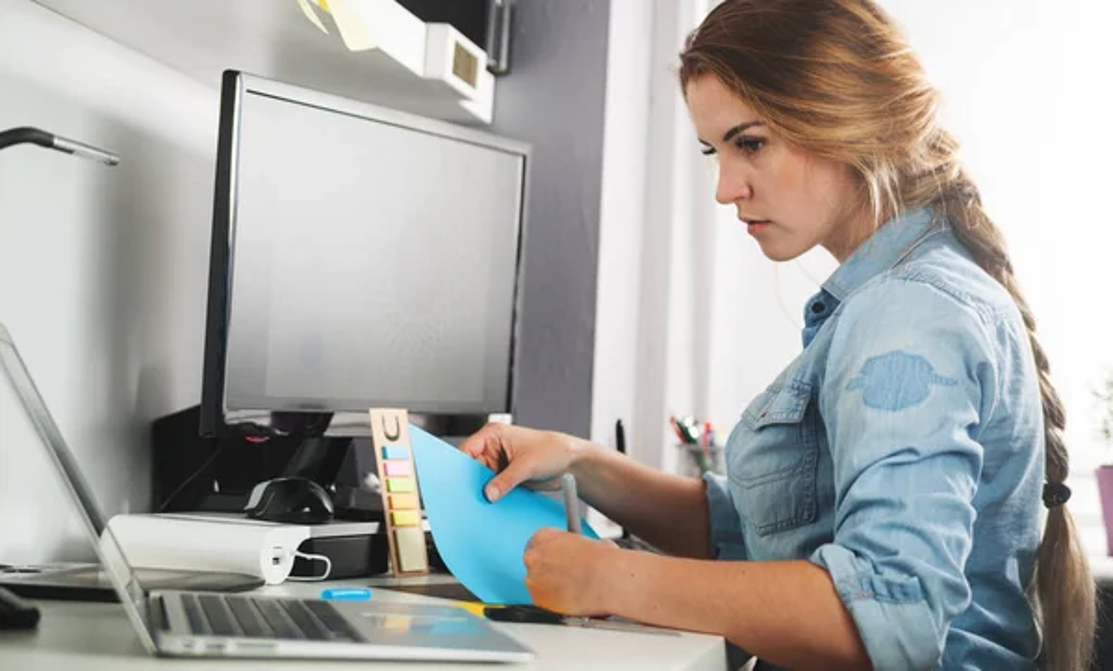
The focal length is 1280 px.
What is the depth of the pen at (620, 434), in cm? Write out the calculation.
Opposite edges: (619, 418), (621, 453)
Physical size across the line of sight ≈ 5.3 cm
Size in pixels = √((621 − 619)² + (453 − 418)²) = 35 px
Distance = focal length × physical size / size in pixels = 1280 × 5.3 / 35 = 193.8 cm
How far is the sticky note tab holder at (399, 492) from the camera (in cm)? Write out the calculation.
Opposite edges: (387, 408), (410, 575)
Physical size across the line of sight ≈ 17.4 cm
Size in pixels = √((410 − 387)² + (575 − 408)²) = 169 px
Distance = focal length × physical size / size in pixels = 1280 × 17.4 / 169 = 131.8 cm
